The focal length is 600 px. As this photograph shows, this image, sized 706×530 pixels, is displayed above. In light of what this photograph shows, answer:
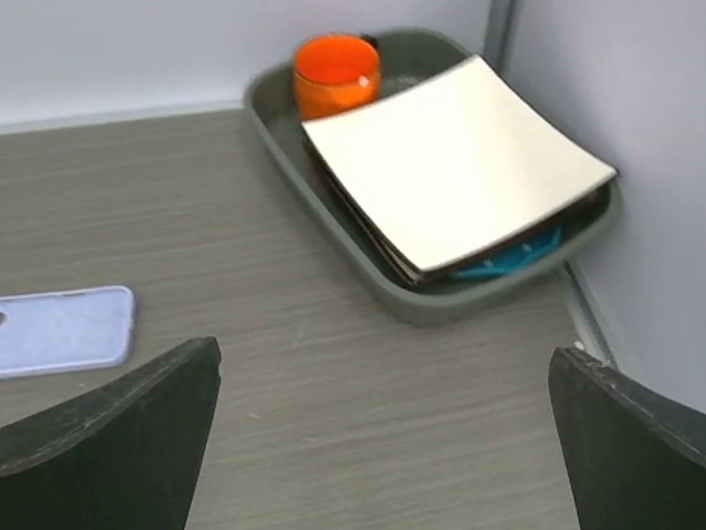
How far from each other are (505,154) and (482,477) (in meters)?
0.289

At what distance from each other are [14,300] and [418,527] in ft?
1.295

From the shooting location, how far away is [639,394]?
0.104m

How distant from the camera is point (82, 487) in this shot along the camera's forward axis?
88mm

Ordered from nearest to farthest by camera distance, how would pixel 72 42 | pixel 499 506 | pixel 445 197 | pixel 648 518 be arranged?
pixel 648 518, pixel 499 506, pixel 445 197, pixel 72 42

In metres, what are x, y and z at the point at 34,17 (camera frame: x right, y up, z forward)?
(-0.316, 0.246, 0.624)

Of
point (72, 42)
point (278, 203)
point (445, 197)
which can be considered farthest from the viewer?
point (72, 42)

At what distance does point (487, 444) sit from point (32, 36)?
596 mm

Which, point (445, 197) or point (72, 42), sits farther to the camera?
point (72, 42)

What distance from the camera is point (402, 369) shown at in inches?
19.39

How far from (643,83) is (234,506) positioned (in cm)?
45.5

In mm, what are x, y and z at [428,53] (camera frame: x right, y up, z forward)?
(87, 240, 685)

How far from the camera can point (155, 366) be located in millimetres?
127

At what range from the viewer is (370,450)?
0.450m

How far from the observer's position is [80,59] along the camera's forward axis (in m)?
0.664

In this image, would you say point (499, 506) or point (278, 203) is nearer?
point (499, 506)

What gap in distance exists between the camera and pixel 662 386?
0.486 metres

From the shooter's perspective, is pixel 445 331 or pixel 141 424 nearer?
pixel 141 424

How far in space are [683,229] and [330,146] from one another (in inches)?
12.27

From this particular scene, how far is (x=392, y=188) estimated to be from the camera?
53.5cm

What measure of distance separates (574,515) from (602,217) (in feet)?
0.801

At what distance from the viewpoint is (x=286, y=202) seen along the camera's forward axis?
610 mm

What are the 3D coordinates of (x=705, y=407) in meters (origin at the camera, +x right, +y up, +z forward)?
(0.271, -0.110, 0.439)
